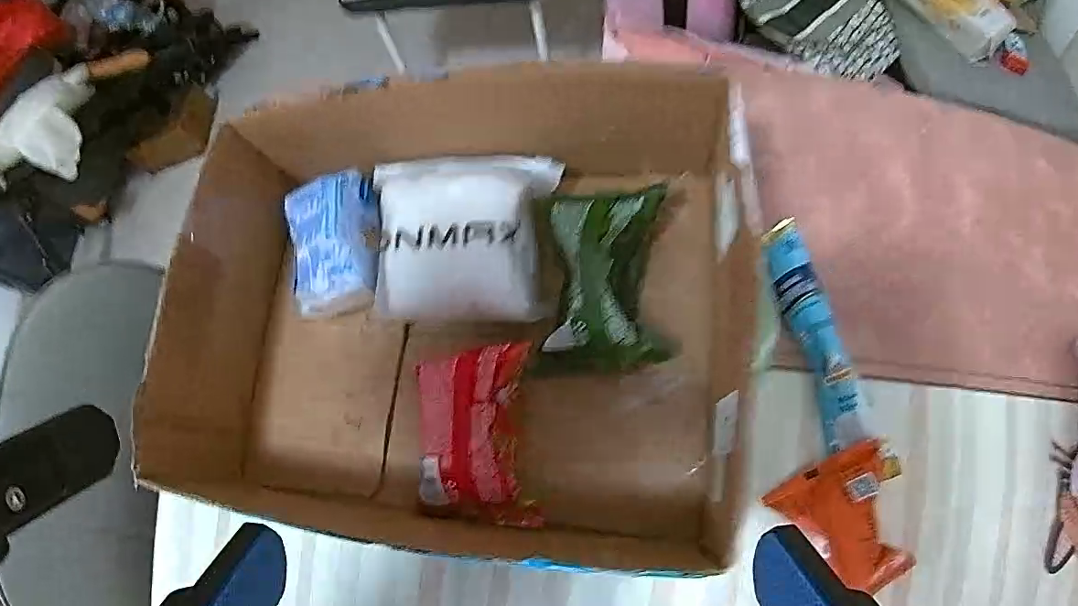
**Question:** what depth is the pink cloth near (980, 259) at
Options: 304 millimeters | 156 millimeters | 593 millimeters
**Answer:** 304 millimeters

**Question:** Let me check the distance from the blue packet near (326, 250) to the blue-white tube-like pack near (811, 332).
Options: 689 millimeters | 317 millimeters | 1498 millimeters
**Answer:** 317 millimeters

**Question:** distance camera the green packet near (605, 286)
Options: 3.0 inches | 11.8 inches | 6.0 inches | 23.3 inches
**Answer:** 11.8 inches

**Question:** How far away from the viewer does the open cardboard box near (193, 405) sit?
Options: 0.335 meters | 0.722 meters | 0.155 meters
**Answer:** 0.335 meters

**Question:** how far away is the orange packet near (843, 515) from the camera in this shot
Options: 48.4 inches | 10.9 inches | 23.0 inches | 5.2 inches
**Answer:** 10.9 inches

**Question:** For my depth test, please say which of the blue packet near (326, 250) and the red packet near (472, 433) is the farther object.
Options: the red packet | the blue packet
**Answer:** the blue packet

